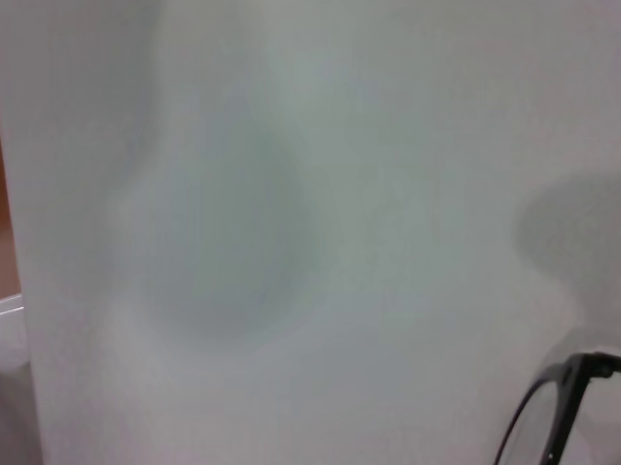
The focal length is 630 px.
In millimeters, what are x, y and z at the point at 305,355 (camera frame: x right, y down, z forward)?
(-2, 44, 222)

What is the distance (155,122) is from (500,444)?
0.169m

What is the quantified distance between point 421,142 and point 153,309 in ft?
0.377

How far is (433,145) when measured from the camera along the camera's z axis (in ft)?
0.749

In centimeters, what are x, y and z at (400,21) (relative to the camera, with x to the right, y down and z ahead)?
(3.4, -8.0, 23.8)

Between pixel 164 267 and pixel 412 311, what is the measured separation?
0.092 metres

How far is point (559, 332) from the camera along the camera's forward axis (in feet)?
0.714

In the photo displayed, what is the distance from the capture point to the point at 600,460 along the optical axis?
21.0cm

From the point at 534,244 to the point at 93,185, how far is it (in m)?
0.164

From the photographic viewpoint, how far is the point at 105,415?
224 millimetres

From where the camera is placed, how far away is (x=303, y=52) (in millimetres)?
239

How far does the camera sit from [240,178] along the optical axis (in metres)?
0.234

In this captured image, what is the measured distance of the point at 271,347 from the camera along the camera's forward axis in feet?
0.735

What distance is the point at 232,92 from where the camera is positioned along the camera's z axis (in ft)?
0.782

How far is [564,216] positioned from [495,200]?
2.5cm

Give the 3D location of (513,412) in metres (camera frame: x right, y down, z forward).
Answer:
(0.069, 0.061, 0.214)

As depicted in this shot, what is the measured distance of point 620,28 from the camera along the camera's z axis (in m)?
0.234

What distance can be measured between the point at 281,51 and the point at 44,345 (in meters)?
0.138
